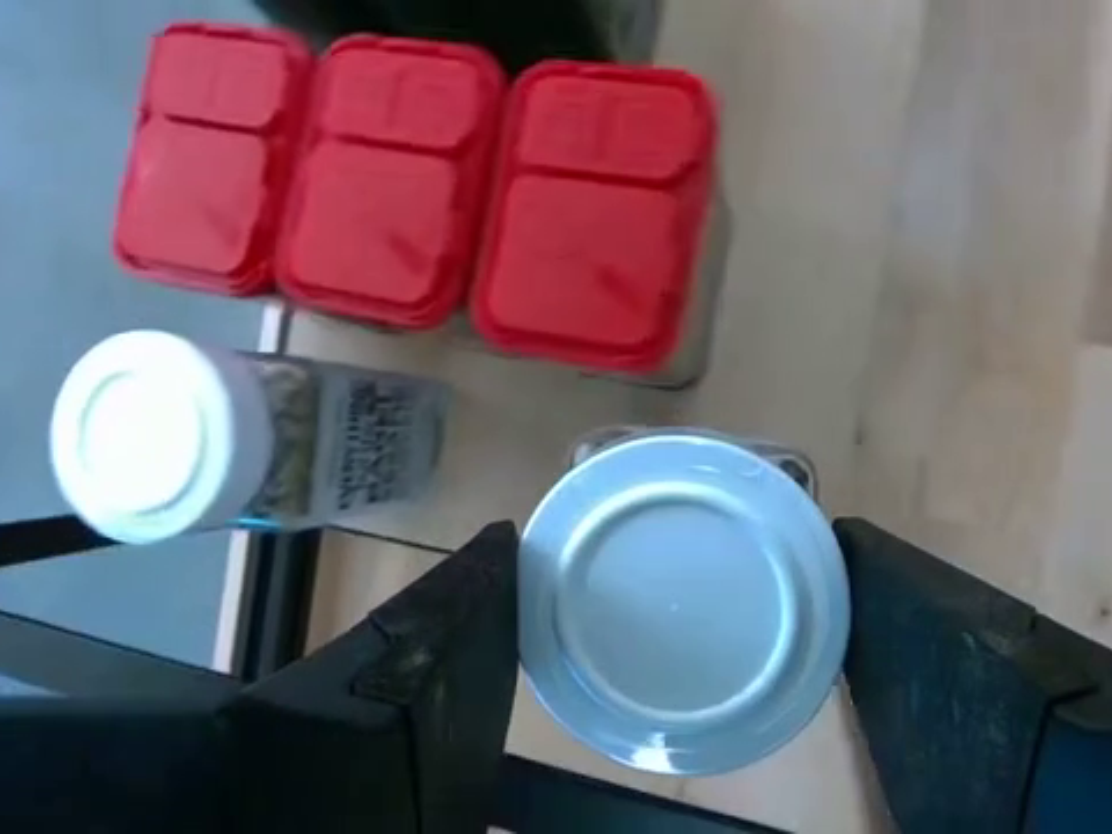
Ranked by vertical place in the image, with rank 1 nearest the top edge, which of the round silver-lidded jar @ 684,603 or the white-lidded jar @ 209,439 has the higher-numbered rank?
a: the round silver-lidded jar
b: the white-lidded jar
a
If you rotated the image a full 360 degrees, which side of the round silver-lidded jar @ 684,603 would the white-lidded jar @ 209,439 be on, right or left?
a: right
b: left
b
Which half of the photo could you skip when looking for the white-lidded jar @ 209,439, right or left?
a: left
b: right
b
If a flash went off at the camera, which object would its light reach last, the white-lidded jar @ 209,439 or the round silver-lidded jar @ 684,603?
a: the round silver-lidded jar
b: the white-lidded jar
b
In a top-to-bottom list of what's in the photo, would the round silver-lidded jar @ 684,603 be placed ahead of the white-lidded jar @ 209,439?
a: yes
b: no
b
